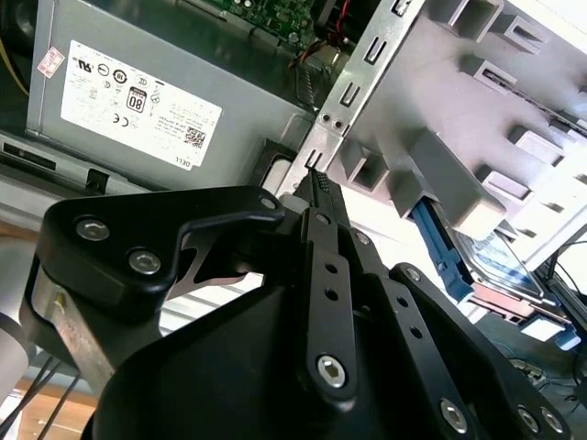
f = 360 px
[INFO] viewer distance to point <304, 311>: 75 mm
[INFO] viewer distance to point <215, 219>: 96 mm
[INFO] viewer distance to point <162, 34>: 178 mm
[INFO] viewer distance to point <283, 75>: 236 mm
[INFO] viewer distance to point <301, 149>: 189 mm
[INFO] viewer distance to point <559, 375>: 1894 mm
